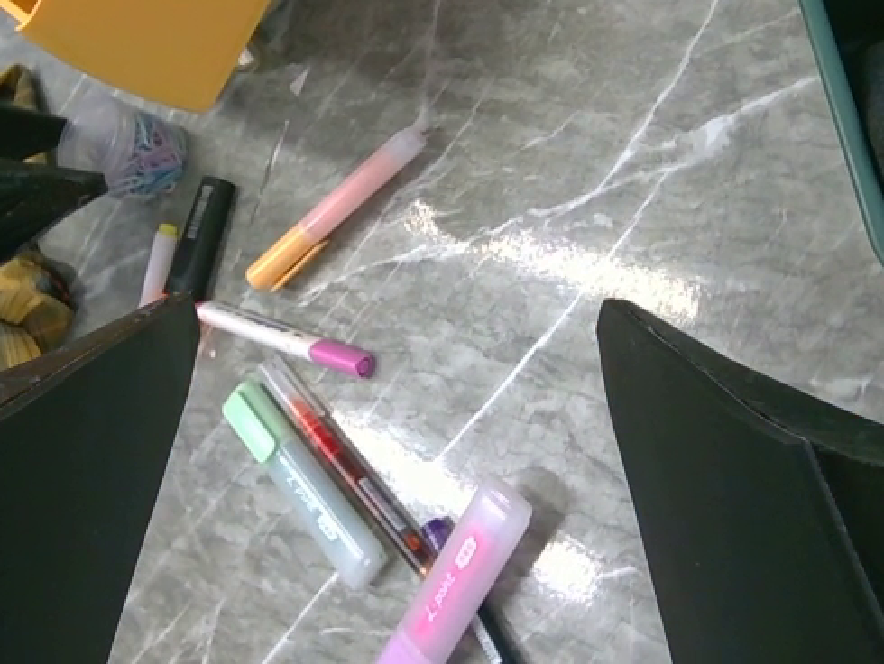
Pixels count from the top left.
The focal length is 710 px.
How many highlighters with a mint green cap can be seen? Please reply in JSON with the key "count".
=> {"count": 1}
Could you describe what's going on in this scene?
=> Several pens, markers and highlighters in different colours are scattered on a grey, marble-patterned surface. Dark gripper fingers reach in from the sides, and a small clear container of colourful paper clips or similar bits sits at the upper left. Parts of an orange-yellow container and a dark green one show at the top corners.
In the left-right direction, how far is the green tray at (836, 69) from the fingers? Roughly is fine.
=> Right: 4 inches.
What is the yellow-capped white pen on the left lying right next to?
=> A thick black marker
